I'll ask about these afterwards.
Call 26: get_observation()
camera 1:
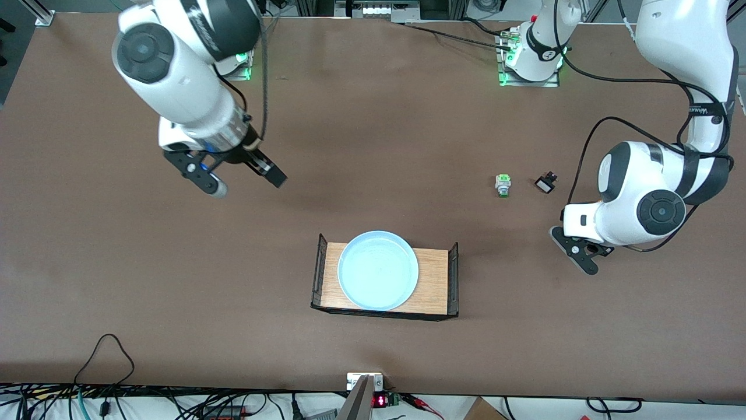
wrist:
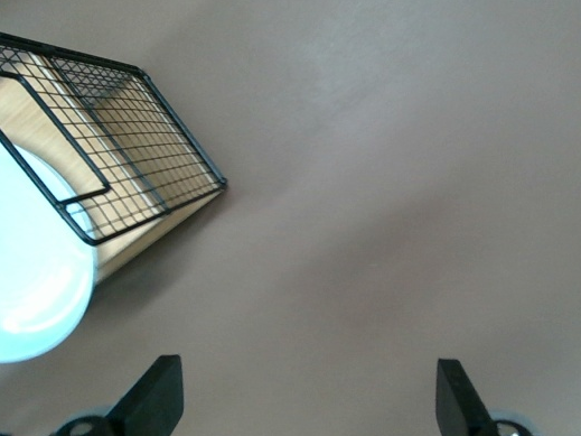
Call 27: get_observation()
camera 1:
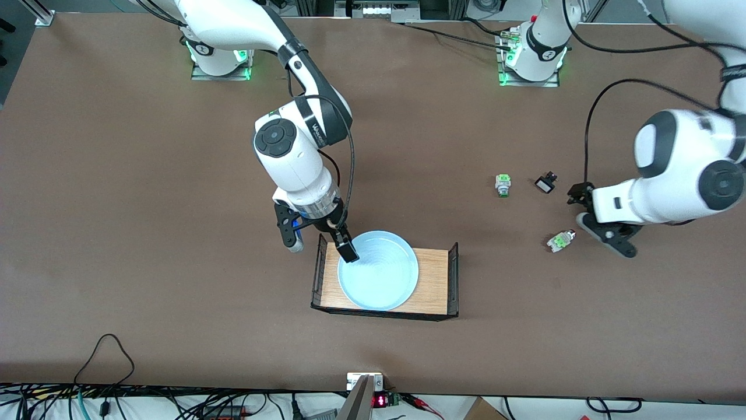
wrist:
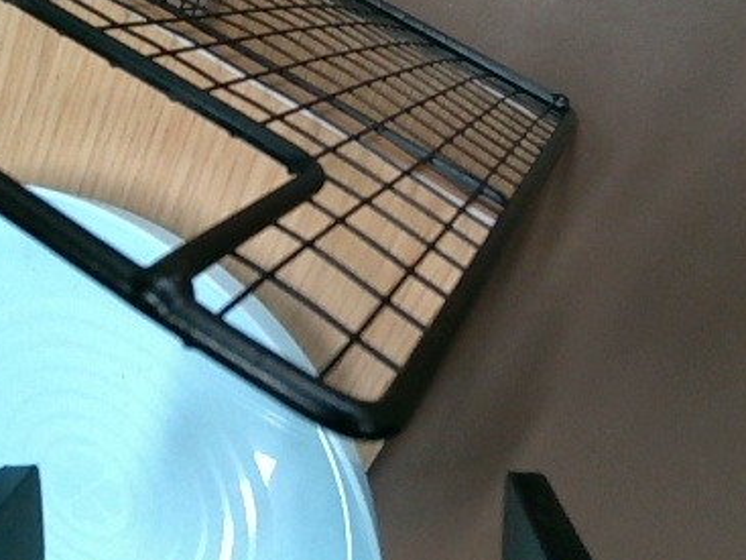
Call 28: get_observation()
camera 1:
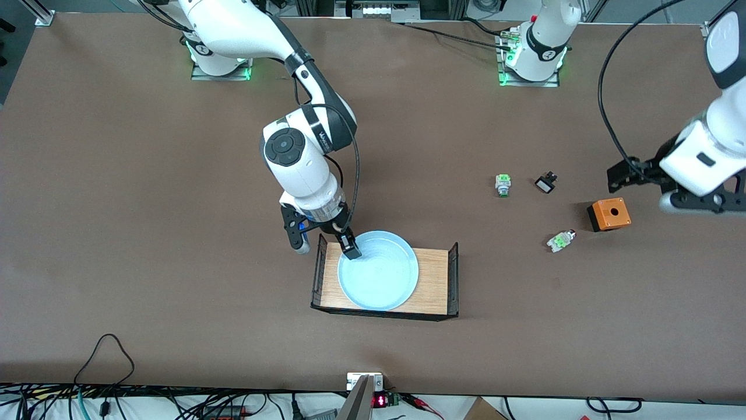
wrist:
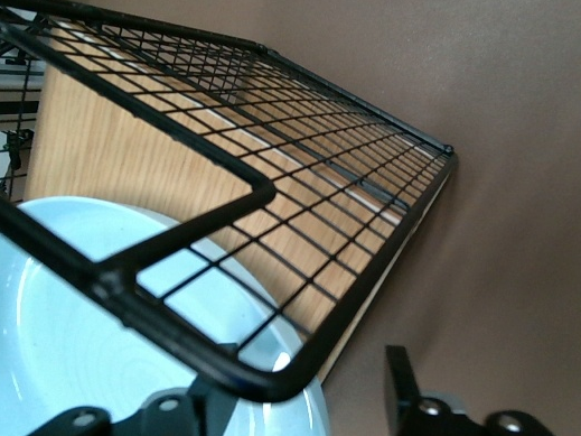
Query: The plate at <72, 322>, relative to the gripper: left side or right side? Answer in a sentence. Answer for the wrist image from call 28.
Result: Measured against the claw, the plate at <72, 322> lies left.
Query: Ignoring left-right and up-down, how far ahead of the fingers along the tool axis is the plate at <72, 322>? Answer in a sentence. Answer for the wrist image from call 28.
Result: The approach-axis offset between the TCP and the plate at <72, 322> is 31 mm.
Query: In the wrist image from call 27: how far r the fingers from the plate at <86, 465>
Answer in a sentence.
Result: The separation between the fingertips and the plate at <86, 465> measures 77 mm.
